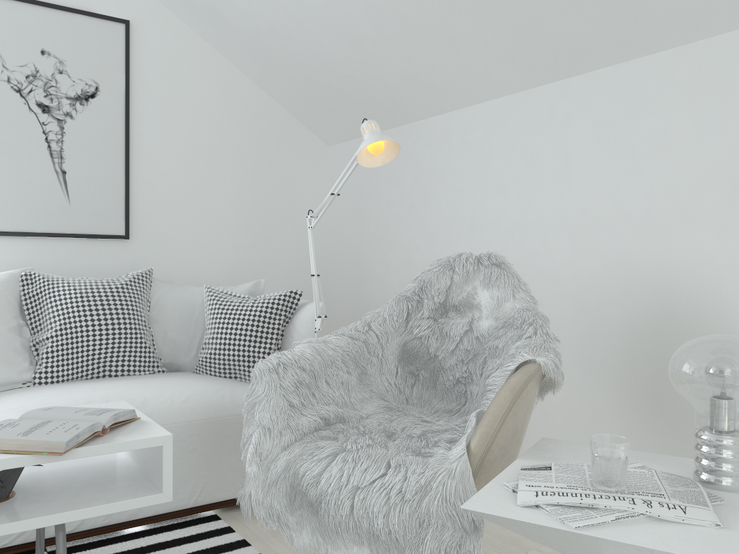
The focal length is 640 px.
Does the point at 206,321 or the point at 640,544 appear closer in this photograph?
the point at 640,544

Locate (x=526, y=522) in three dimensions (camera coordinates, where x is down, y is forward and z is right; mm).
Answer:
(389, 1014, 249)

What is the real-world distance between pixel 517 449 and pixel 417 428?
0.82 feet

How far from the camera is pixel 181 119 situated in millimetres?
3301

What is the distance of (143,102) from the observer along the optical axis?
3.19m

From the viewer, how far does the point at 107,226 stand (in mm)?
3096

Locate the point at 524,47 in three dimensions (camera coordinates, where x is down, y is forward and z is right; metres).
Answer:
(-0.84, 2.34, 0.57)

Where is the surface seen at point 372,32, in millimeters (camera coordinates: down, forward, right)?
(-1021, 2668, 11)

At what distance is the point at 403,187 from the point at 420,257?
38cm

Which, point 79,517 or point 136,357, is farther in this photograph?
point 136,357

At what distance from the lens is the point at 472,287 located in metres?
2.03

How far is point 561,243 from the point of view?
95.0 inches

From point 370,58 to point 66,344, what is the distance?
174 cm

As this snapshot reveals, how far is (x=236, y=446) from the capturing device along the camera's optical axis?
7.72 ft

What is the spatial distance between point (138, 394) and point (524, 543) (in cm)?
143

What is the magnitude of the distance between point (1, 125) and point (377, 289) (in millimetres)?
1914

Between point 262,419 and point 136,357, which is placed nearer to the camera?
point 262,419

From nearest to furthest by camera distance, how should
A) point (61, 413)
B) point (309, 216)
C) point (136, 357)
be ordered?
point (61, 413) → point (309, 216) → point (136, 357)

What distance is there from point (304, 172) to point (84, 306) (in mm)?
1573

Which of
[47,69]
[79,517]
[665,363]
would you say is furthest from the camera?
[47,69]

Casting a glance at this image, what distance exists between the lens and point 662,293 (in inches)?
81.9

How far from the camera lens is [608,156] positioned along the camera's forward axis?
2243mm

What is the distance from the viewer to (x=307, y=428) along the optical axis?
167 centimetres
